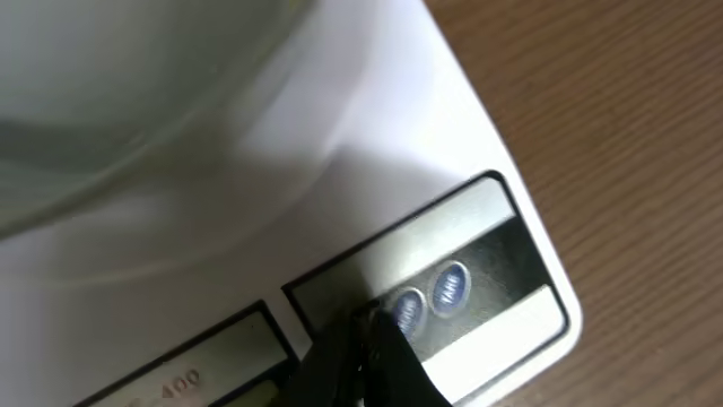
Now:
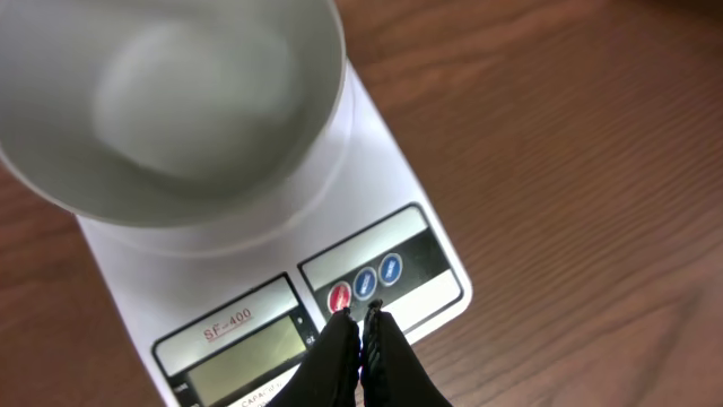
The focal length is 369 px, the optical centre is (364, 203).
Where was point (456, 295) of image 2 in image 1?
[558, 327]
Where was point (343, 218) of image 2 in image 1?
[366, 201]
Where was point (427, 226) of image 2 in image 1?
[514, 211]
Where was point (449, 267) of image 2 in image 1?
[546, 281]
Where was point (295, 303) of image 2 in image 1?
[281, 356]
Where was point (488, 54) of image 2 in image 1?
out of view
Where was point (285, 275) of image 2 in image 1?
[261, 307]
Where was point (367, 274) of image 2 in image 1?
[409, 299]
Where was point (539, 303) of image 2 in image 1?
[673, 326]
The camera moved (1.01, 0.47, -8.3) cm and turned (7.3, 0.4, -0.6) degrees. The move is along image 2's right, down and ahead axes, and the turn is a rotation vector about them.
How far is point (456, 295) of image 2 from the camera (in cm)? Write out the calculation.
Match in image 1: (558, 327)
Lens distortion: small
Corrected for the turn = (558, 327) rotated by (-7.3, -0.4, 0.6) degrees = (563, 384)
Shift in x = 563 - 456 = 107 px
Pixels from centre = 563 - 364 = 199 px
Depth = (focal length * move right - pixels from centre * move ahead) / shift = (369 * 1.01 - 199 * (-8.3)) / 107 = (372.69 - (-1651.7)) / 107 = 2024.39 / 107 = 18.9 cm
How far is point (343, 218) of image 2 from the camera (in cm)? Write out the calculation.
Match in image 1: (366, 201)
Lens distortion: small
Corrected for the turn = (366, 201) rotated by (-7.3, -0.4, 0.6) degrees = (363, 248)
Shift in y = 248 - 218 = 30 px
Pixels from centre = 248 - 203 = 45 px
Depth = (focal length * move down - pixels from centre * move ahead) / shift = (369 * 0.47 - 45 * (-8.3)) / 30 = (173.43 - (-373.5)) / 30 = 546.93 / 30 = 18.2 cm
